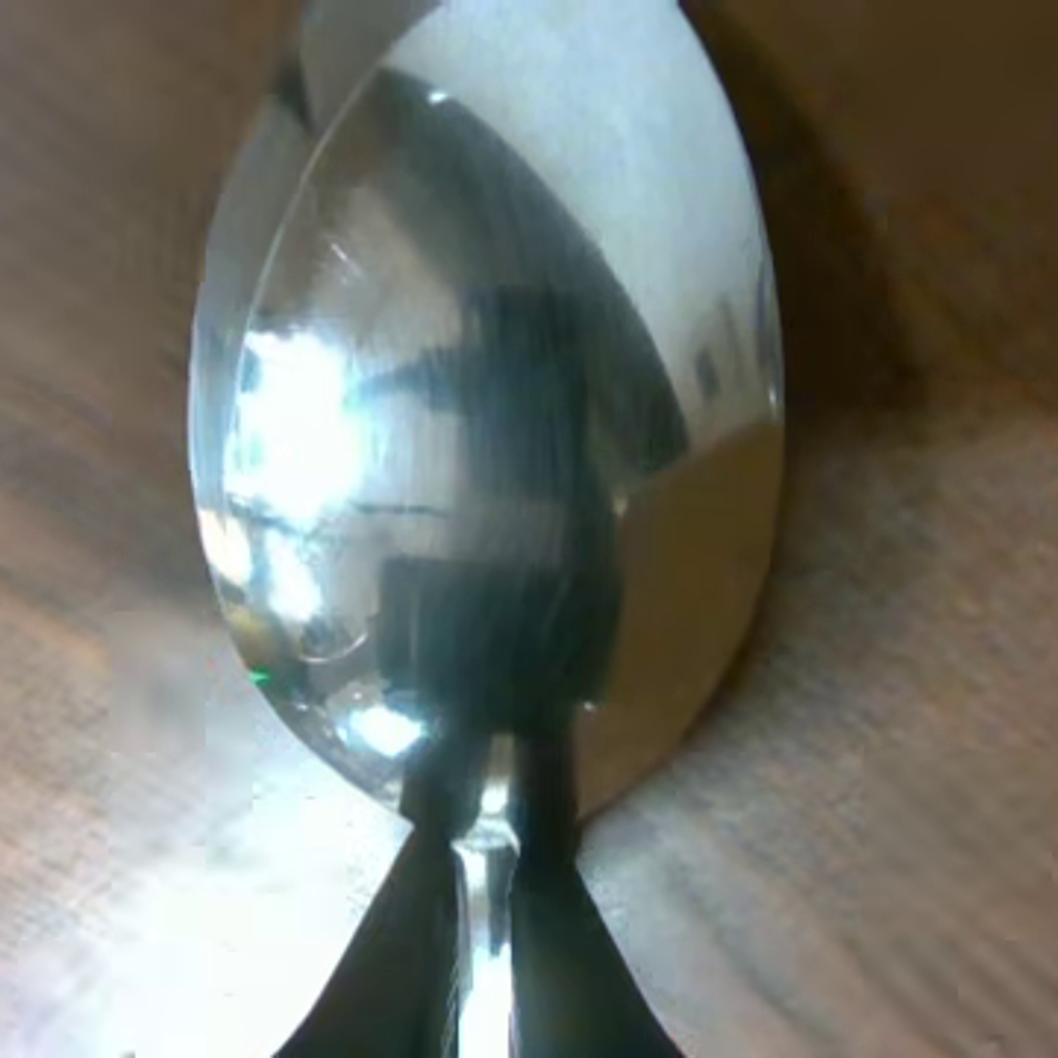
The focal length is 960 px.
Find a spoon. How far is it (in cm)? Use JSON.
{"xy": [483, 395], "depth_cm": 7.1}
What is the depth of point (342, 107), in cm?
6.7
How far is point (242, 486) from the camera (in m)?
0.076
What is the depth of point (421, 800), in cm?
8.5
